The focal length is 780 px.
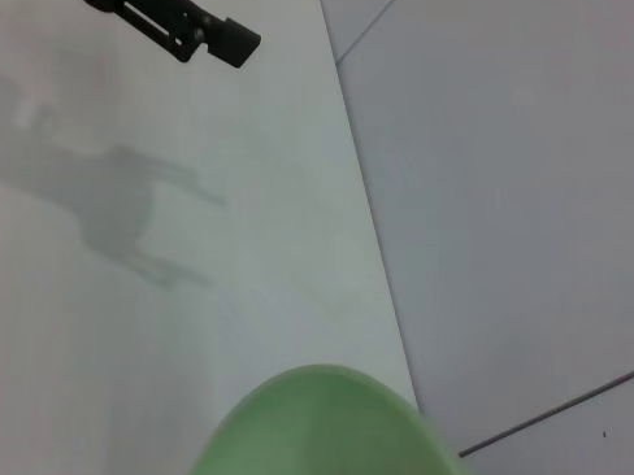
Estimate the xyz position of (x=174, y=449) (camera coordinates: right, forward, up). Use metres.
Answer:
(-0.081, 0.447, -0.121)

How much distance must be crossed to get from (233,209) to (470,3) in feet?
0.809

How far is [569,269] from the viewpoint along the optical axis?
1.629ft

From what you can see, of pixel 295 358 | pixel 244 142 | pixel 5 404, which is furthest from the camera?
pixel 244 142

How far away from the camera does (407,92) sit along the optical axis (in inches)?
26.23

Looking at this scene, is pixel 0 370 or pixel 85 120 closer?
pixel 0 370

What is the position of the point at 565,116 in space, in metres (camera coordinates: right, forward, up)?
(0.163, 0.522, 0.080)

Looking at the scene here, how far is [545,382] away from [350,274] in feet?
0.585

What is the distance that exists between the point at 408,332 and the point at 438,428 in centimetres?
7.9

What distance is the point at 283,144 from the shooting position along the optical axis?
25.74 inches

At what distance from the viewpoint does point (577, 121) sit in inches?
20.19

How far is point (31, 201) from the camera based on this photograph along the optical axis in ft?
1.574

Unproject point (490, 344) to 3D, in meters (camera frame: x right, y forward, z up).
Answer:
(0.119, 0.539, -0.074)

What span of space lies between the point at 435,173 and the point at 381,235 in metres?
0.075

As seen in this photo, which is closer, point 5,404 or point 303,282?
point 5,404

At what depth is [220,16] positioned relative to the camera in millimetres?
696

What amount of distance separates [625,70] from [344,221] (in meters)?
0.245

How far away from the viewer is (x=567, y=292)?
0.495 metres

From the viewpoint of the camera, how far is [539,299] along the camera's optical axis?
20.14 inches

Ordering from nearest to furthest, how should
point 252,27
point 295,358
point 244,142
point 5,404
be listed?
point 5,404, point 295,358, point 244,142, point 252,27

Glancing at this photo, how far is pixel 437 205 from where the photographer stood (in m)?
0.609

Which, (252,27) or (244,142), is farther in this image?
(252,27)

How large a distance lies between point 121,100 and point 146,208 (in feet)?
0.304
